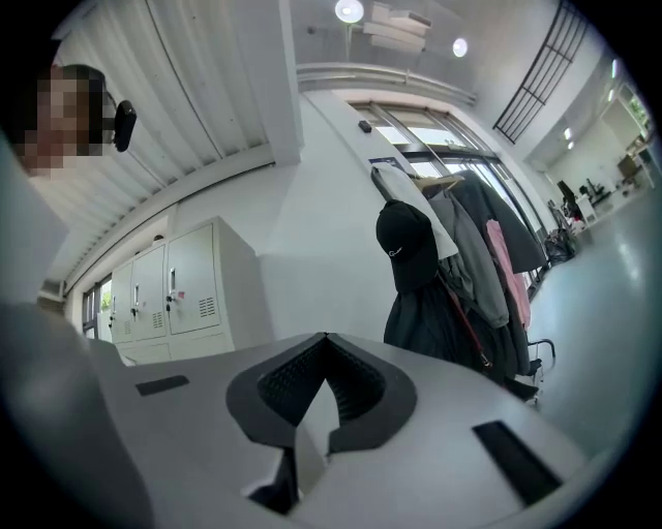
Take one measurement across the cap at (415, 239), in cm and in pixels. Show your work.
Actual size ≈ 13.0 cm
Opposite edges: (385, 251), (433, 233)
Size in the image = √((433 − 385)² + (251 − 233)²) = 51 px
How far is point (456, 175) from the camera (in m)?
0.476
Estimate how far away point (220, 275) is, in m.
0.505
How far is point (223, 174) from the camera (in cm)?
120.8
